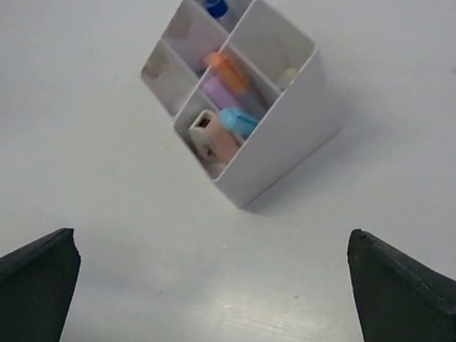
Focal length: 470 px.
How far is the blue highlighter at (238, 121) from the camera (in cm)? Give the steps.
Real span ≈ 3.4 cm
Edges: (221, 112), (253, 130)
Span in the image = √((253 - 221)² + (130 - 112)²) = 37 px
Distance = focal length · real span / span in the image = 470 · 3.4 / 37 = 43.2 cm
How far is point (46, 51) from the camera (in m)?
0.75
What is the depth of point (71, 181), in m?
0.61
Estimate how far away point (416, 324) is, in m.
0.10
